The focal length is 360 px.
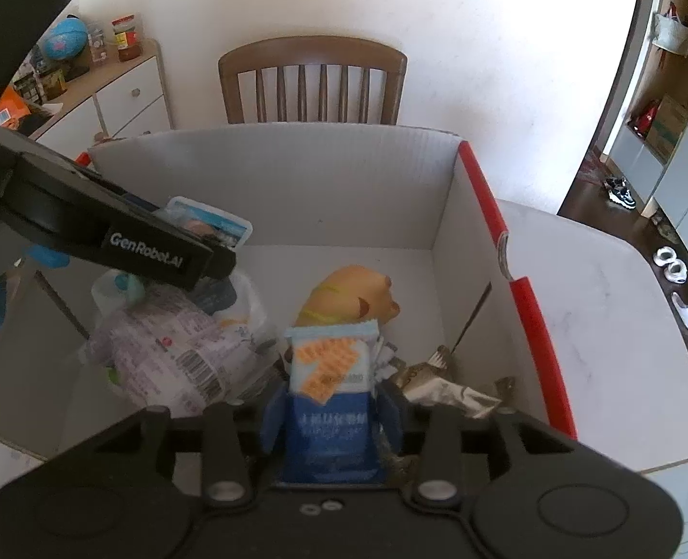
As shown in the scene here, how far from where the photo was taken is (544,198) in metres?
1.060

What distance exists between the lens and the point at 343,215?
0.271m

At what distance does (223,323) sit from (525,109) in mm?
1010

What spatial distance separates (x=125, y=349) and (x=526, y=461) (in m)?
0.166

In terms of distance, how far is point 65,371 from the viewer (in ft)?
0.626

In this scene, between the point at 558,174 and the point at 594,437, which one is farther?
the point at 558,174

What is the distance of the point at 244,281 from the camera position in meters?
0.221

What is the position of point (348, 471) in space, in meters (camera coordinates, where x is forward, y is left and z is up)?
(0.116, -0.002, -0.069)

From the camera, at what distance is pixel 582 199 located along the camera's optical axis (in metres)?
1.797

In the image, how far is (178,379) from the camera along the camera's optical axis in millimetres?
146

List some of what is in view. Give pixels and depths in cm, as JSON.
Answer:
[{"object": "silver wrapper", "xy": [452, 389], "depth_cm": 16.2}, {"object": "wooden chair", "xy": [313, 51], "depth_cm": 75.2}, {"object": "box", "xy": [293, 182], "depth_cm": 24.7}, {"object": "hot-dog toy", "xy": [351, 293], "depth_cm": 20.7}, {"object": "white table", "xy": [606, 288], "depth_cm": 29.1}, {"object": "printed white bag", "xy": [168, 351], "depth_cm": 15.1}]

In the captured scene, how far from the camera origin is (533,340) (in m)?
0.129

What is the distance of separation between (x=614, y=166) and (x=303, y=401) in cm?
296.4

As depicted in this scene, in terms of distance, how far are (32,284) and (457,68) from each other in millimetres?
977

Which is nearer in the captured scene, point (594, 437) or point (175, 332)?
point (175, 332)

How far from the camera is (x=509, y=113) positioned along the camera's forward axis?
863 millimetres

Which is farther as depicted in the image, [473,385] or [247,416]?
[473,385]

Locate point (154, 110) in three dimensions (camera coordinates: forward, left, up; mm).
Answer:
(851, 541, 502)
